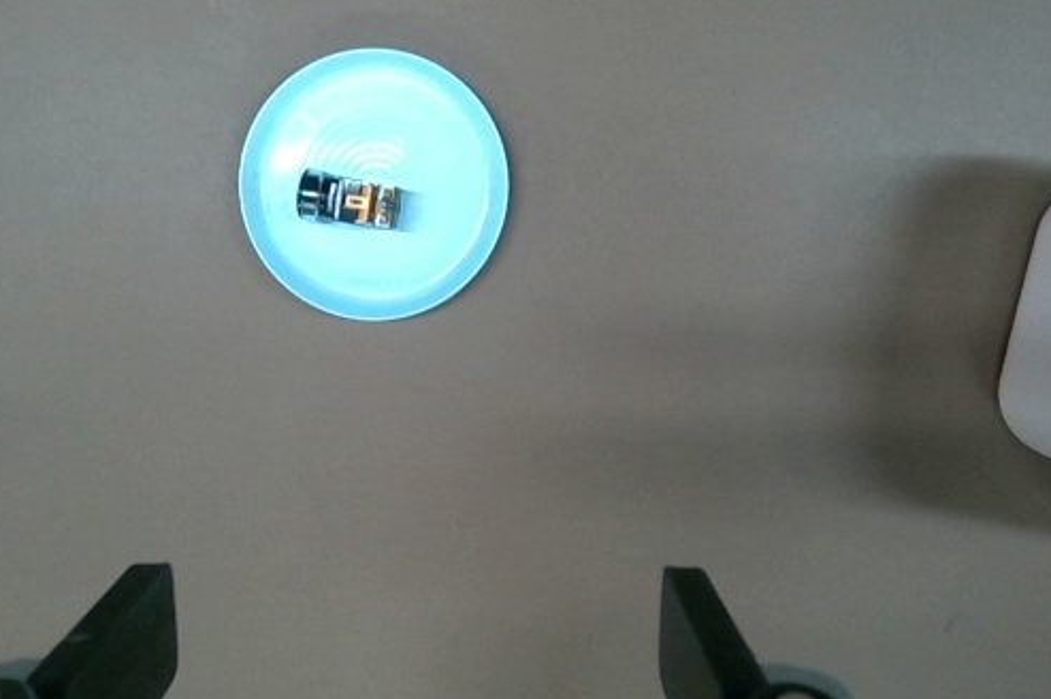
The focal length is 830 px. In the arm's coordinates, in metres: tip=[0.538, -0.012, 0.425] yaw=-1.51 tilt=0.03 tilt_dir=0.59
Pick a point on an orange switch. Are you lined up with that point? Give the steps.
Orange switch: at (352, 203)
Going straight down, the gripper lands at: (465, 351)
Error right in the image: about -0.072 m
Error up in the image: about 0.105 m
Image right, in the arm's axes = (cos(yaw), sin(yaw)) = (cos(-1.51), sin(-1.51)) = (0.061, -0.998)
Image up, in the arm's axes = (-sin(yaw), cos(yaw)) = (0.998, 0.061)
Move = error right * image right + error up * image up = -0.072 * (0.061, -0.998) + 0.105 * (0.998, 0.061) = (0.100, 0.078) m
Target = tip + move = (0.538, -0.012) + (0.100, 0.078) = (0.638, 0.066) m
Distance to move = sqrt(0.100^2 + 0.078^2) = 0.127 m
Lined up (within 0.02 m)? 0.127 >= 0.02, so no
